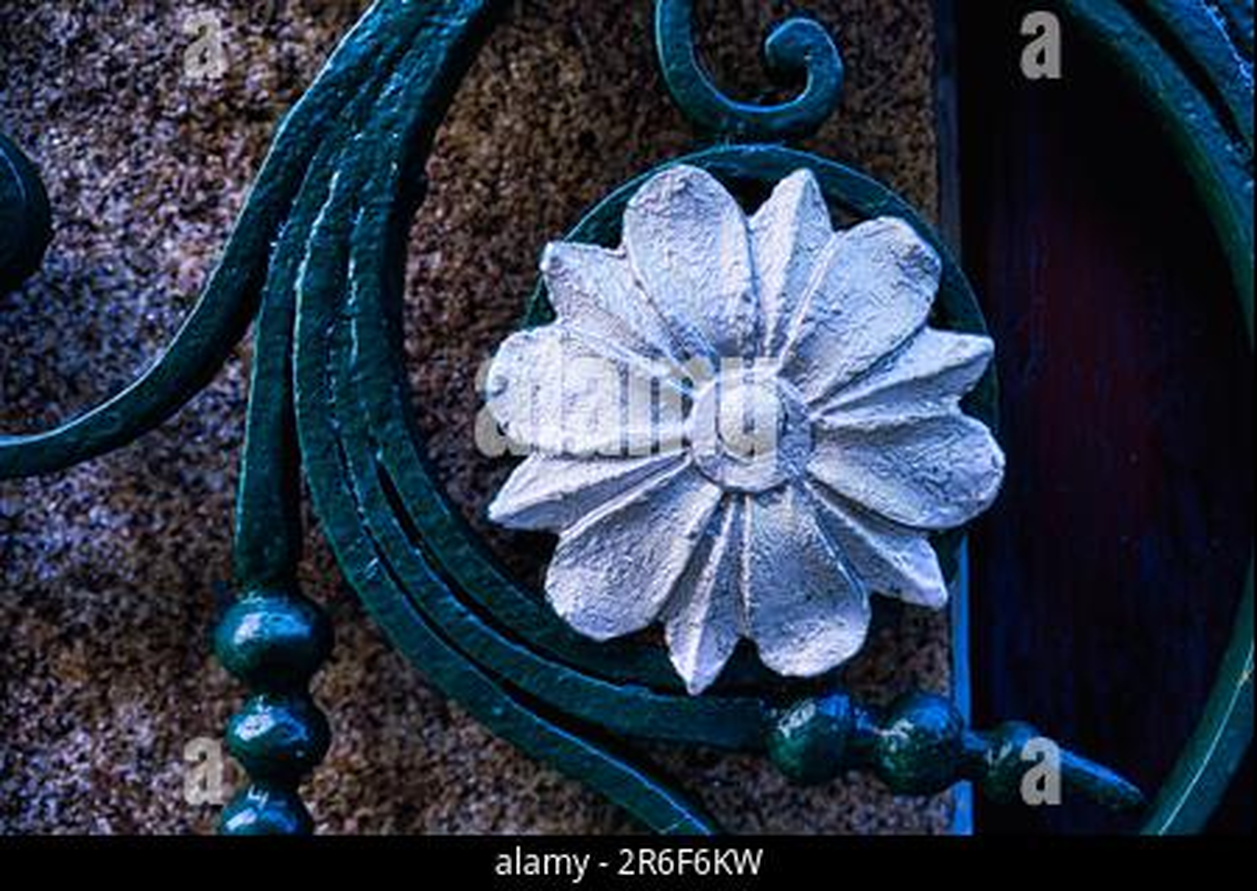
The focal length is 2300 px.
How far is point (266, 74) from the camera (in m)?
0.496
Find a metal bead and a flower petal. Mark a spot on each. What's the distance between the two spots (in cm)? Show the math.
Metal bead: at (272, 641), depth ≈ 45.0 cm
Flower petal: at (582, 395), depth ≈ 45.2 cm
Difference across the image ≈ 7.7 cm
Depth difference = 45.2 - 45.0 = 0.2 cm
Distance = sqrt(difference across the image^2 + depth difference^2) = sqrt(7.7^2 + 0.2^2) = 7.7 cm
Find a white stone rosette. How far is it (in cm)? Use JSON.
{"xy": [744, 428], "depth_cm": 44.6}
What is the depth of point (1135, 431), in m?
0.541
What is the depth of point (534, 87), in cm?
50.2
